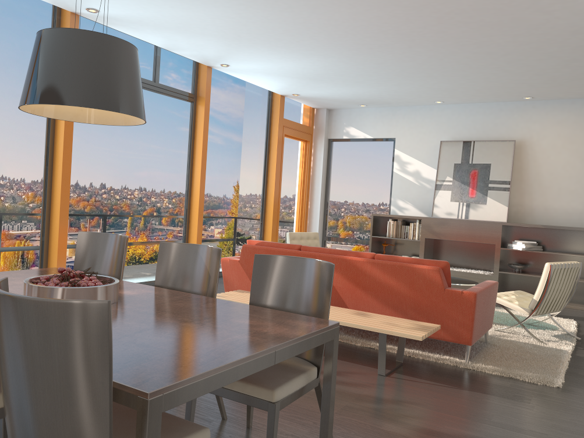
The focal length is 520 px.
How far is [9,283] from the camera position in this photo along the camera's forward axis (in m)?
2.83

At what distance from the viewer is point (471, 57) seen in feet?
20.4

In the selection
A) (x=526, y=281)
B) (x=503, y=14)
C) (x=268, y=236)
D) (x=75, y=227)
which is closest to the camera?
(x=503, y=14)

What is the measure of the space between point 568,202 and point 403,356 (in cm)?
512

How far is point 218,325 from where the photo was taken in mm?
2190

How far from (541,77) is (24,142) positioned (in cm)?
641

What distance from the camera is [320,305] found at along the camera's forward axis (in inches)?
102

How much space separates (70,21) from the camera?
5521 mm

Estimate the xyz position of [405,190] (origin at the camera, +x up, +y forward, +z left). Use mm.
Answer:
(519, 9371, -2063)

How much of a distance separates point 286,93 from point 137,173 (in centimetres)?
332

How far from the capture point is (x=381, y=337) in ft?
12.6

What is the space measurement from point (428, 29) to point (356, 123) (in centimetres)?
455

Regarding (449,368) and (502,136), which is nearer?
(449,368)

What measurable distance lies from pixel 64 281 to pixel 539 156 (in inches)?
306

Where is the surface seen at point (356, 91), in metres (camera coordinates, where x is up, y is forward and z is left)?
(2.09, 8.44, -1.05)

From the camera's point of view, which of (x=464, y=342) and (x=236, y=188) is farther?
(x=236, y=188)

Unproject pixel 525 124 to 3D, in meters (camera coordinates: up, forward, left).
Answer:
(1.53, 8.34, -3.78)

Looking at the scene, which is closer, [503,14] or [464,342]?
[464,342]

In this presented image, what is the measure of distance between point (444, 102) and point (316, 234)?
3.31 meters

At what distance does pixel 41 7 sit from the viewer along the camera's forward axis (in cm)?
544

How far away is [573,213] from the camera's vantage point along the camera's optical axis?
26.2ft

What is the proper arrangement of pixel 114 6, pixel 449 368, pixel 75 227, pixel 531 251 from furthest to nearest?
pixel 531 251 > pixel 75 227 > pixel 114 6 > pixel 449 368

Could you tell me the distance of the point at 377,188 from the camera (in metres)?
9.73
